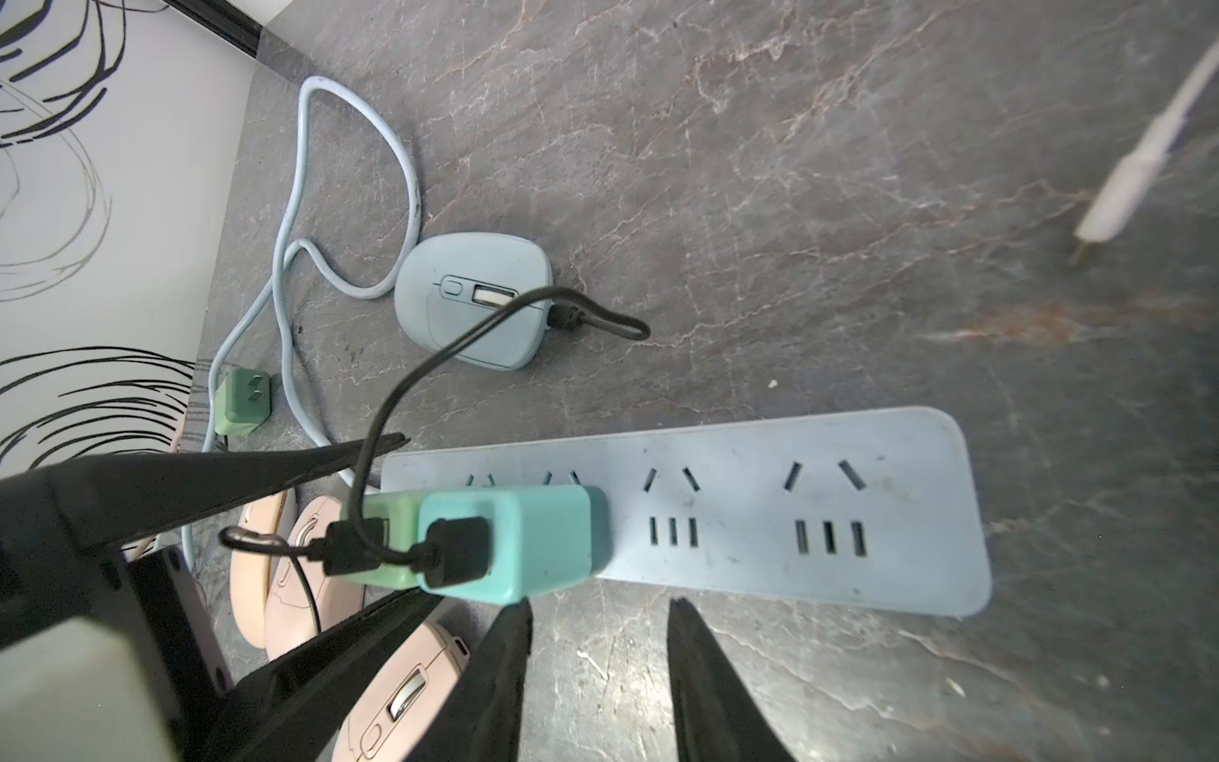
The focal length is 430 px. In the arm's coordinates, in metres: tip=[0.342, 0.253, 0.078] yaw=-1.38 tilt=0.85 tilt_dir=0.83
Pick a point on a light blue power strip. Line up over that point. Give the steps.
Light blue power strip: at (757, 521)
Where the gripper would land: (673, 582)
Error right in the picture ≈ 0.026 m
Error up in the picture ≈ 0.018 m
Picture right, in the arm's axes = (cos(yaw), sin(yaw)) = (cos(-1.38), sin(-1.38)) = (0.190, -0.982)
Picture up, in the arm's axes = (-sin(yaw), cos(yaw)) = (0.982, 0.190)
Move = error right × picture right + error up × picture up = 0.026 × (0.190, -0.982) + 0.018 × (0.982, 0.190) = (0.023, -0.022) m
New position = tip + move = (0.342, 0.253) + (0.023, -0.022) = (0.365, 0.231) m
Distance to move = √(0.023² + (-0.022)²) = 0.032 m
Lined up already (within 0.02 m)? 0.032 ≥ 0.02, so no
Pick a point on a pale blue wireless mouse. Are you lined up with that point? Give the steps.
Pale blue wireless mouse: at (472, 298)
Where the gripper would land: (673, 582)
Error right in the picture ≈ -0.090 m
Error up in the picture ≈ 0.100 m
Picture right, in the arm's axes = (cos(yaw), sin(yaw)) = (cos(-1.38), sin(-1.38)) = (0.190, -0.982)
Picture up, in the arm's axes = (-sin(yaw), cos(yaw)) = (0.982, 0.190)
Move = error right × picture right + error up × picture up = -0.090 × (0.190, -0.982) + 0.100 × (0.982, 0.190) = (0.081, 0.107) m
New position = tip + move = (0.342, 0.253) + (0.081, 0.107) = (0.423, 0.360) m
Distance to move = √(0.081² + 0.107²) = 0.134 m
Lined up (within 0.02 m)? 0.134 ≥ 0.02, so no
